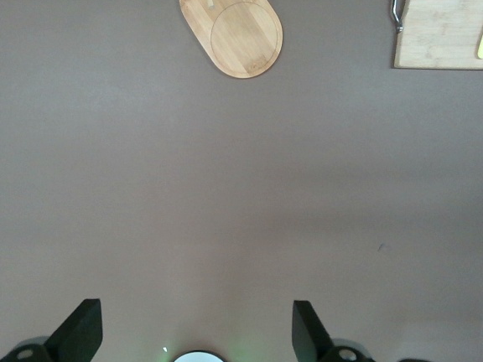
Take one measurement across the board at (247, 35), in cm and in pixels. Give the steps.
Real span: about 15.5 cm
Opposite edges: (195, 35), (282, 35)
Span in pixels = 282 - 195 = 87 px
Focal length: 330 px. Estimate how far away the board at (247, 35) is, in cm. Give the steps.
Depth = focal length * real span / span in pixels = 330 * 15.5 / 87 = 58.8 cm
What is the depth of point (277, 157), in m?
0.636
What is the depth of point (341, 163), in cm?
63.6
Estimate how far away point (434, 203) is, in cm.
65.0
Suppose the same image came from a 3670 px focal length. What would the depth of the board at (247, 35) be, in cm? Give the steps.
Depth = focal length * real span / span in pixels = 3670 * 15.5 / 87 = 653.9 cm
